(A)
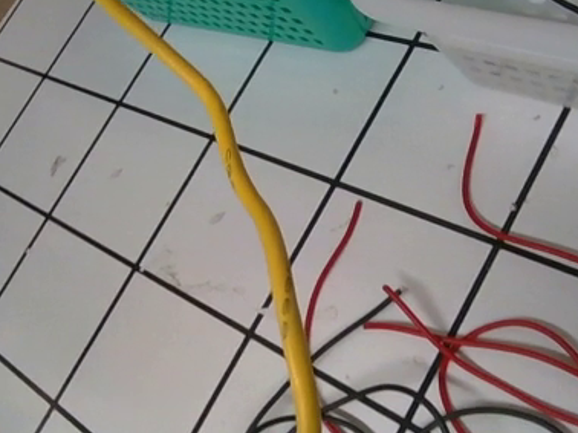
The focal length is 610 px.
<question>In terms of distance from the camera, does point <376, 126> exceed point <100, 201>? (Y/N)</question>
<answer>N</answer>
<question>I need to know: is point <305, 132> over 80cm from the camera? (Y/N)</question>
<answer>N</answer>
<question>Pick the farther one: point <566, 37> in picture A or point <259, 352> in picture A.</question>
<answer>point <259, 352> in picture A</answer>
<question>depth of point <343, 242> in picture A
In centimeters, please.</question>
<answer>around 33.6cm</answer>
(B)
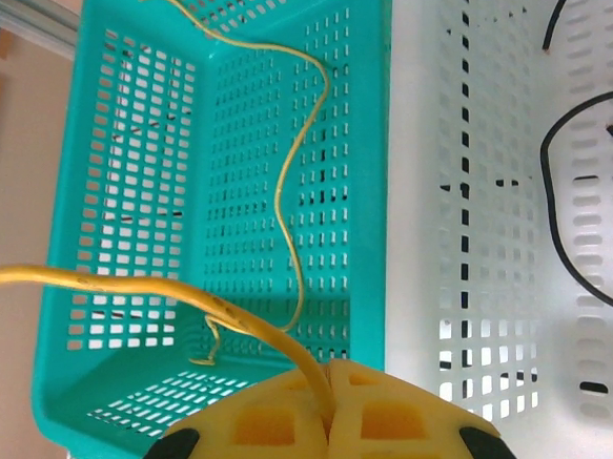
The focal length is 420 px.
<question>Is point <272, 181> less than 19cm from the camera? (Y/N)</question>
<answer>N</answer>
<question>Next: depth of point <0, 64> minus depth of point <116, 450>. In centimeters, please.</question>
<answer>around 25.0cm</answer>
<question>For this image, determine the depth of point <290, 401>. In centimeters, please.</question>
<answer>around 7.2cm</answer>
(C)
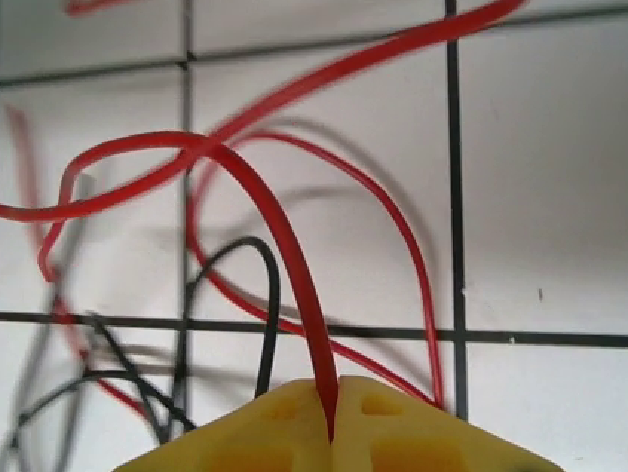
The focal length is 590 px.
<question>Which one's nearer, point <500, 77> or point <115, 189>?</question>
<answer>point <500, 77></answer>
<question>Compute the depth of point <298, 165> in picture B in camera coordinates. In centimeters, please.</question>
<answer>around 30.6cm</answer>
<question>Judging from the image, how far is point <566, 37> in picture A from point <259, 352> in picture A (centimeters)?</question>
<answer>around 21.2cm</answer>
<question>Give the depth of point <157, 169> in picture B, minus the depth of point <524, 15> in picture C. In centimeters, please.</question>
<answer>16.7cm</answer>
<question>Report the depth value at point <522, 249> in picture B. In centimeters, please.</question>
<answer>around 18.8cm</answer>
